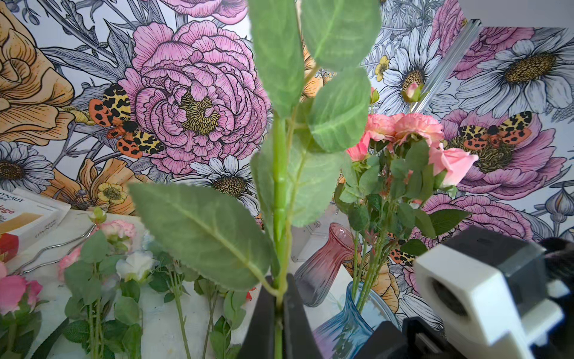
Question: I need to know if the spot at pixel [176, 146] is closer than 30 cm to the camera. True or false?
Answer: False.

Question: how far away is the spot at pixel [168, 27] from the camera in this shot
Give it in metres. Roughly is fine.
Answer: 0.39

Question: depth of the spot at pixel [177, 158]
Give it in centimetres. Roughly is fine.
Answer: 52

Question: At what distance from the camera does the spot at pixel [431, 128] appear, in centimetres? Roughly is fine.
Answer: 32

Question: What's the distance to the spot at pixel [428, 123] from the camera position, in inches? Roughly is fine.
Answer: 13

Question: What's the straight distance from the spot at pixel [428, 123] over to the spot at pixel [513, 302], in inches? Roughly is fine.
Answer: 11

